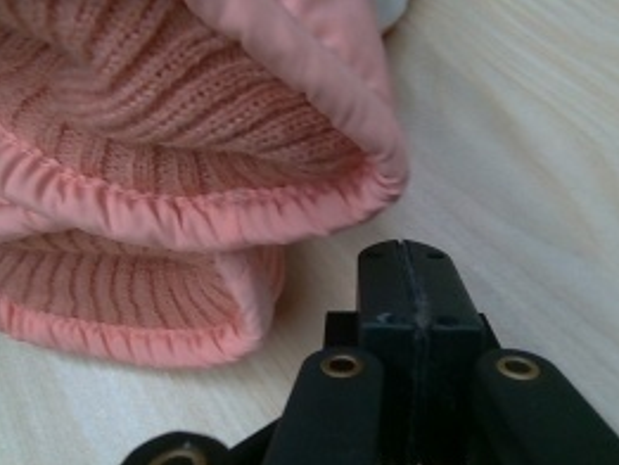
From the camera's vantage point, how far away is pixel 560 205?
0.137 m

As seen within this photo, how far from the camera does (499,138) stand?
15.1cm

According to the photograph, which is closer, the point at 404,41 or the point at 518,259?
the point at 518,259

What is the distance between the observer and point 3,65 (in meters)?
0.092

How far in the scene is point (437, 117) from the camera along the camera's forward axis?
0.523ft

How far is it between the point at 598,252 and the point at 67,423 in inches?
5.70

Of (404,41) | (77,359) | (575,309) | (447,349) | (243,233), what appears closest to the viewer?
(447,349)

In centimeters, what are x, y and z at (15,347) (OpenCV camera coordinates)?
(-8.2, 3.2, 15.0)

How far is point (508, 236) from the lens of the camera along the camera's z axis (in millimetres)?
136

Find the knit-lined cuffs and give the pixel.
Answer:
(141, 112)

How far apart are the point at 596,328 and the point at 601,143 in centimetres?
5.7

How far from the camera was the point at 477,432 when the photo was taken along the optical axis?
67mm

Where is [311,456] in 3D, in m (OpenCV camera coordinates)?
(0.000, 0.023, 0.052)

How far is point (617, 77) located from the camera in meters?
0.154

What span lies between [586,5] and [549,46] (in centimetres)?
2.3

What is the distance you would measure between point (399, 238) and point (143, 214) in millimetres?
72

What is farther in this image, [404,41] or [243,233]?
[404,41]

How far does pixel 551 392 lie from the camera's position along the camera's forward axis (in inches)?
2.33
